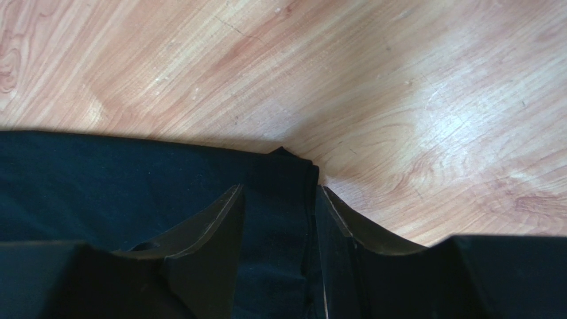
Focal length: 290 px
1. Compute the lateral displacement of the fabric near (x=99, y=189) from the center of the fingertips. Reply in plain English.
It comes to 0.145 metres left.
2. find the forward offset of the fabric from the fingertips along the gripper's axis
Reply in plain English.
It's 0.043 metres.
